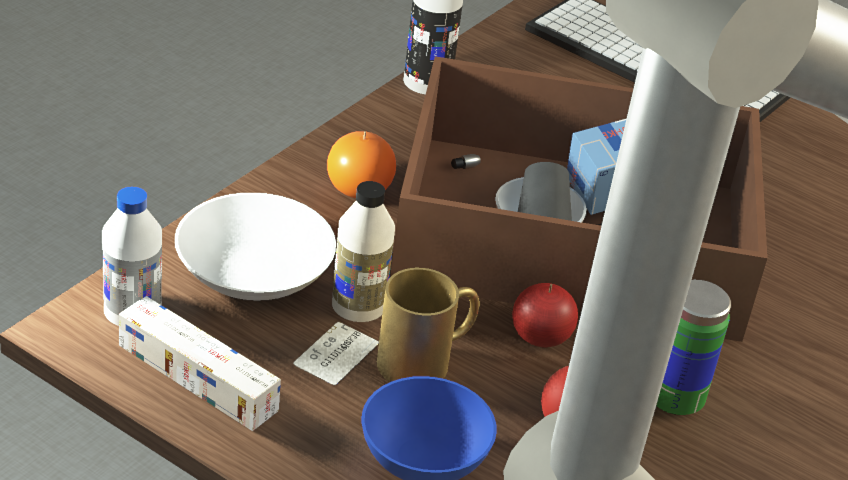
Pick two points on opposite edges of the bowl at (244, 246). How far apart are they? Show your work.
True size ≈ 17.5 cm
Opposite edges: (176, 246), (335, 246)
Size in pixels = 335 − 176 = 159 px
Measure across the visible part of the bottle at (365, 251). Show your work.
True size ≈ 5.7 cm
Opposite edges: (337, 248), (391, 254)
Size in pixels = √((391 − 337)² + (254 − 248)²) = 54 px
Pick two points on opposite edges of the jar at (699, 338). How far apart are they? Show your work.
True size ≈ 14.6 cm
Opposite edges: (678, 414), (714, 284)
Size in pixels = √((714 − 678)² + (414 − 284)²) = 135 px
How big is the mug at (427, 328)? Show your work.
True size ≈ 10.9 cm
Opposite edges: (422, 375), (435, 271)
Size in pixels = √((435 − 422)² + (375 − 271)²) = 105 px
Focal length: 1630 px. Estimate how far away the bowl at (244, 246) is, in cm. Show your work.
Depth = focal length × true size ÷ size in pixels = 1630 × 17.5 ÷ 159 = 179.4 cm
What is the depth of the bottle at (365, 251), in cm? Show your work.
Depth = focal length × true size ÷ size in pixels = 1630 × 5.7 ÷ 54 = 172.1 cm
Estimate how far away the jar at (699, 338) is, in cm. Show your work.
Depth = focal length × true size ÷ size in pixels = 1630 × 14.6 ÷ 135 = 176.3 cm
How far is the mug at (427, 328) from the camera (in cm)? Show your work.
Depth = focal length × true size ÷ size in pixels = 1630 × 10.9 ÷ 105 = 169.2 cm
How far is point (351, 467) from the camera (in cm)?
160.4
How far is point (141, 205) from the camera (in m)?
1.655
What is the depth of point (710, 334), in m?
1.638
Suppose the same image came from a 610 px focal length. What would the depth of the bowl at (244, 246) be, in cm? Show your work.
Depth = focal length × true size ÷ size in pixels = 610 × 17.5 ÷ 159 = 67.1 cm
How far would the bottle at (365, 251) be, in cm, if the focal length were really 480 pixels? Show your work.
Depth = focal length × true size ÷ size in pixels = 480 × 5.7 ÷ 54 = 50.7 cm
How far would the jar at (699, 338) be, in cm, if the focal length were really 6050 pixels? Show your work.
Depth = focal length × true size ÷ size in pixels = 6050 × 14.6 ÷ 135 = 654.3 cm
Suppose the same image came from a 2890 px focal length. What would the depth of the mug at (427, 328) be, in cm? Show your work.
Depth = focal length × true size ÷ size in pixels = 2890 × 10.9 ÷ 105 = 300.0 cm
